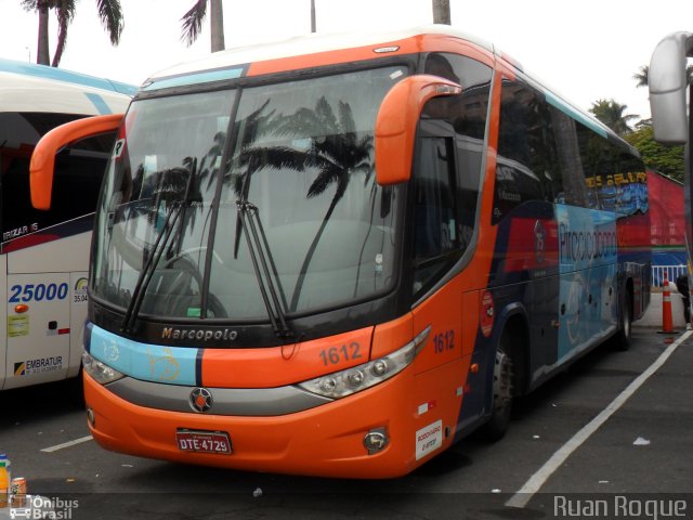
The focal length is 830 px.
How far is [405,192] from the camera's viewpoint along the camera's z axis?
536cm

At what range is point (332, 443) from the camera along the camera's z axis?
5062mm

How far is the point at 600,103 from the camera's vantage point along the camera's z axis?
7969 cm

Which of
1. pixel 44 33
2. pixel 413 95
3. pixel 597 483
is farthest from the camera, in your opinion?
pixel 44 33

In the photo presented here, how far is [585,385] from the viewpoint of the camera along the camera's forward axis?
10211mm

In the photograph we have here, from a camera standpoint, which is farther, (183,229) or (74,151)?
(74,151)

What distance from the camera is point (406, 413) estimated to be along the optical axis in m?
5.14

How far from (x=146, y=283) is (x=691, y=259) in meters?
3.77

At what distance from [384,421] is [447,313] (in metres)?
1.06

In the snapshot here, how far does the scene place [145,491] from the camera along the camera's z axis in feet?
19.8

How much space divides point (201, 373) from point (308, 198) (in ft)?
4.30

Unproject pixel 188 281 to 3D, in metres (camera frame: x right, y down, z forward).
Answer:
(-1.05, 0.14, 5.52)

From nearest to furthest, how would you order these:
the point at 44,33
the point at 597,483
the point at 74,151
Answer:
the point at 597,483
the point at 74,151
the point at 44,33

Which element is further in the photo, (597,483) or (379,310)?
(597,483)

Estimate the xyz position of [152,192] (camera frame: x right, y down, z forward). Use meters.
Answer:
(-1.39, -0.48, 5.96)

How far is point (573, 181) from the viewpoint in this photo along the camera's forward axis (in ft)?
31.2

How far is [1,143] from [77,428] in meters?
2.86

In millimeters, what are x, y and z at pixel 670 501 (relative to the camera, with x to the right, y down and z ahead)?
(2204, 1638, 5656)

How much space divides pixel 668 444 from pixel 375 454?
3.38 metres

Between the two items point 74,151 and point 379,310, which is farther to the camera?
point 74,151

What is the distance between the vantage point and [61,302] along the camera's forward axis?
8430mm

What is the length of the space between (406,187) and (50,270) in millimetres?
4467

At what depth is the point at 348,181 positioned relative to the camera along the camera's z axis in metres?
5.43
